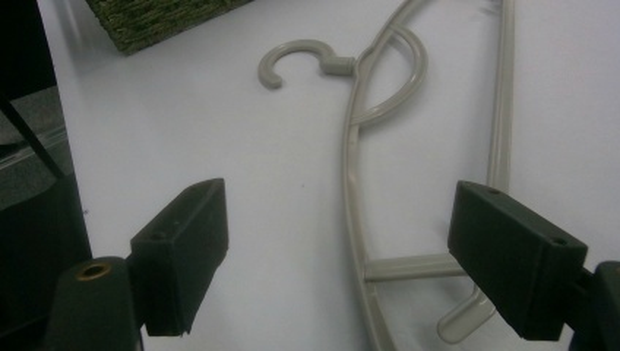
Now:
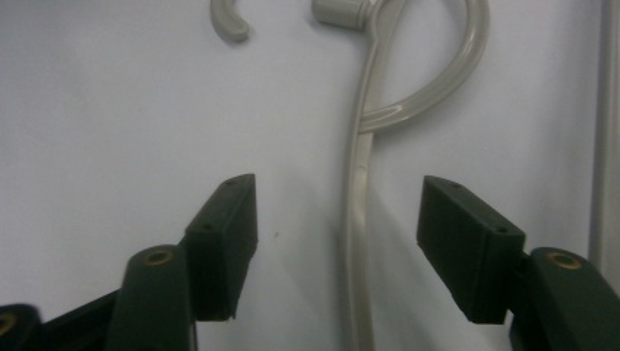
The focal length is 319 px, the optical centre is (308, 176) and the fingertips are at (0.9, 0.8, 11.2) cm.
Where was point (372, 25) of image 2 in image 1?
[355, 70]
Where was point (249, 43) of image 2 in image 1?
[281, 88]
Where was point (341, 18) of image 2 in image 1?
[338, 69]
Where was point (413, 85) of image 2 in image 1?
[384, 99]
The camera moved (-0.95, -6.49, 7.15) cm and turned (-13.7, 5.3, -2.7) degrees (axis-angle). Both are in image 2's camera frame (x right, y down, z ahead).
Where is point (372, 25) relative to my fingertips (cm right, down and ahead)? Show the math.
Match in image 1: (355, 70)
Lens distortion: small
Without the rotation = (355, 70) rotated by (13.7, -5.3, 2.7) degrees = (336, -20)
Shift in y = -20 − 25 = -45 px
Pixels from centre = -20 − 176 = -196 px
Depth = (focal length × move down − pixels from centre × move ahead) ÷ shift = (319 × (-6.49) − (-196) × 7.15) ÷ (-45) = (-2070.31 − (-1401.4)) ÷ (-45) = -668.91 ÷ (-45) = 14.9 cm
Right of the camera = (x − centre x) × depth ÷ focal length = (372 − 308) × 14.9 ÷ 319 = 3.0 cm
Down from the camera = (y − centre y) × depth ÷ focal length = (25 − 176) × 14.9 ÷ 319 = -7.1 cm
Offset = (right, down, depth) − fingertips = (3.0, -7.1, 14.9) − (0.9, 0.8, 11.2) = (2.1, -7.9, 3.7) cm
Is that point where the fingertips would close? no
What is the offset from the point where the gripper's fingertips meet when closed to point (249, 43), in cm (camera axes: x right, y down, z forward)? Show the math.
Match in image 1: (281, 88)
Lens distortion: small
Without the rotation = (281, 88) rotated by (13.7, -5.3, 2.7) degrees = (253, -6)
Shift in y = -6 − 43 = -49 px
Pixels from centre = -6 − 176 = -182 px
Depth = (focal length × move down − pixels from centre × move ahead) ÷ shift = (319 × (-6.49) − (-182) × 7.15) ÷ (-49) = (-2070.31 − (-1301.3)) ÷ (-49) = -769.01 ÷ (-49) = 15.7 cm
Right of the camera = (x − centre x) × depth ÷ focal length = (249 − 308) × 15.7 ÷ 319 = -2.9 cm
Down from the camera = (y − centre y) × depth ÷ focal length = (43 − 176) × 15.7 ÷ 319 = -6.5 cm
Offset = (right, down, depth) − fingertips = (-2.9, -6.5, 15.7) − (0.9, 0.8, 11.2) = (-3.8, -7.3, 4.5) cm
Is that point where the fingertips would close? no
